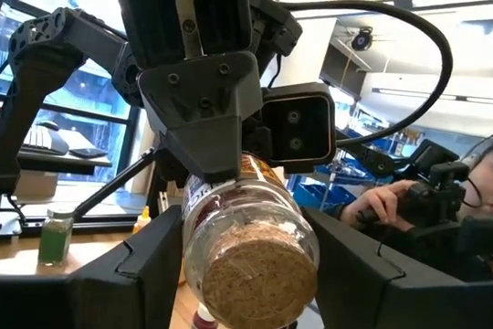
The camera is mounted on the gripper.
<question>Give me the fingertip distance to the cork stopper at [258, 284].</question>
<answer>The cork stopper at [258, 284] is 36mm away.</answer>
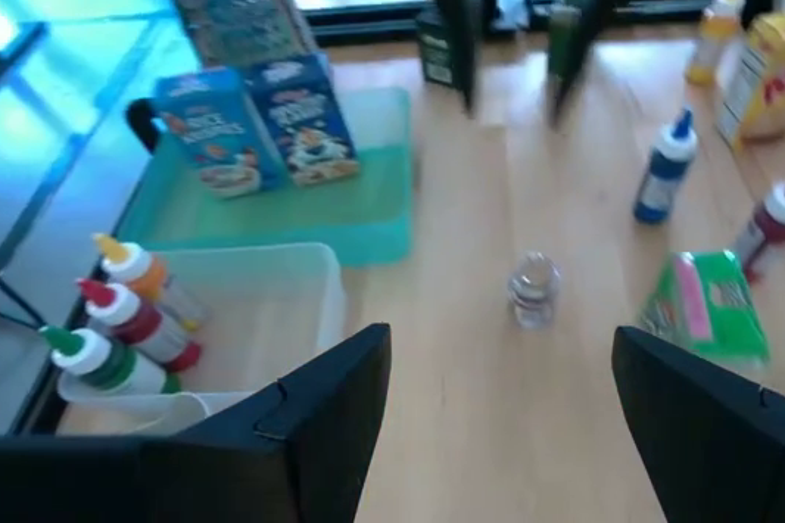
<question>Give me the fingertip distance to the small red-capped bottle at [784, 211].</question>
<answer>The small red-capped bottle at [784, 211] is 331mm away.</answer>
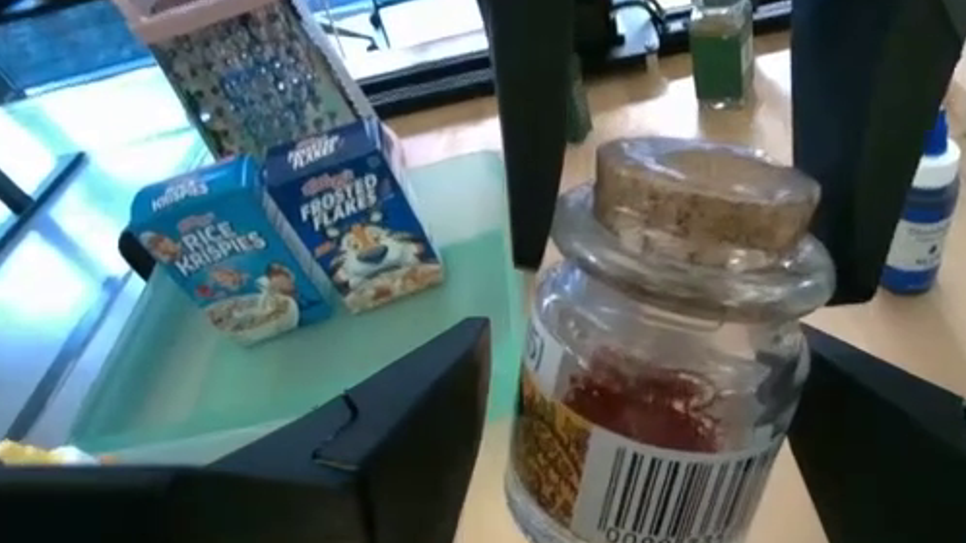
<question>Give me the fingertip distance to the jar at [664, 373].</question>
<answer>The jar at [664, 373] is 35mm away.</answer>
